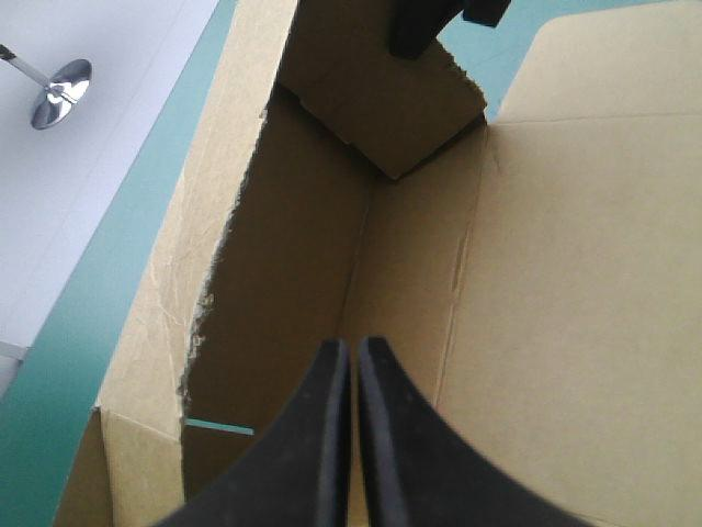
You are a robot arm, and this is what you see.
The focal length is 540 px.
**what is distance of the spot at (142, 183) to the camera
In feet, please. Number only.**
2.2

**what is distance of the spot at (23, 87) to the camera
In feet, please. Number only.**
10.0

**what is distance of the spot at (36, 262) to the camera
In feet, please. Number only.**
7.3

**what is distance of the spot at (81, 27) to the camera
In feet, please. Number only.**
9.9

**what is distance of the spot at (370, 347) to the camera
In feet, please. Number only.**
0.4

